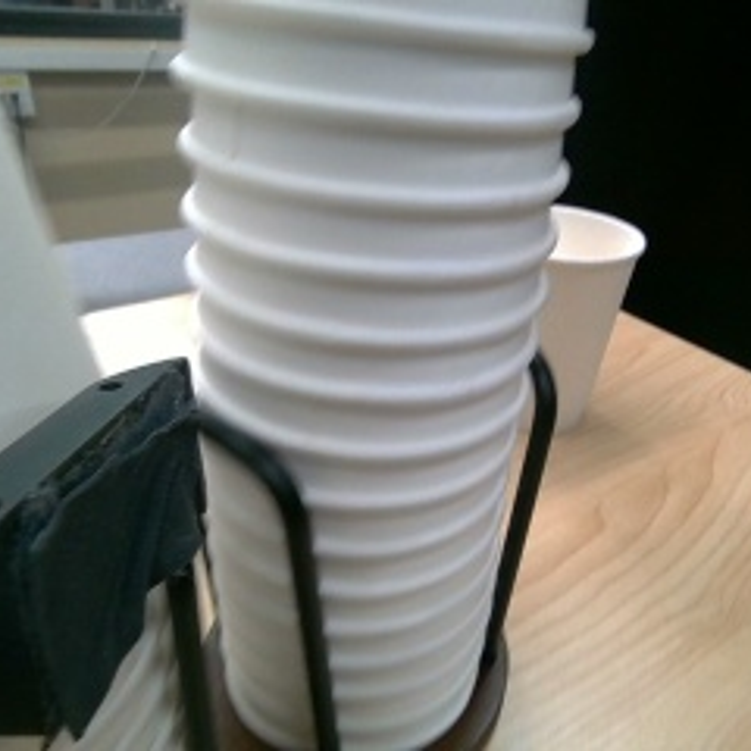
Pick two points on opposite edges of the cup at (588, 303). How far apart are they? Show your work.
Physical size ≈ 12.1 cm
Edges: (575, 425), (599, 214)
Size in the image = sqrt((599 - 575)^2 + (425 - 214)^2) = 212 px
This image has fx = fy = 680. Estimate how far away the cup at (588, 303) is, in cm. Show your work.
Distance from the camera = focal length * physical size / size in the image = 680 * 12.1 / 212 = 38.8 cm
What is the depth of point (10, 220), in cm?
9.6
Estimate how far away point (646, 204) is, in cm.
123.3
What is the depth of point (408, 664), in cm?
18.7
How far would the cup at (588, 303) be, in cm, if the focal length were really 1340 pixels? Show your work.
Distance from the camera = focal length * physical size / size in the image = 1340 * 12.1 / 212 = 76.5 cm
